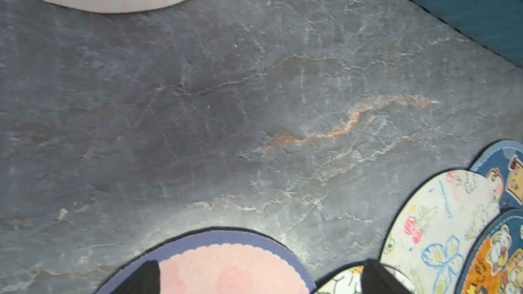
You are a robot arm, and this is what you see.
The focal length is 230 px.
The flower-sketch coaster near <444, 216> is located 9.0 inches from the end effector's fingertips.
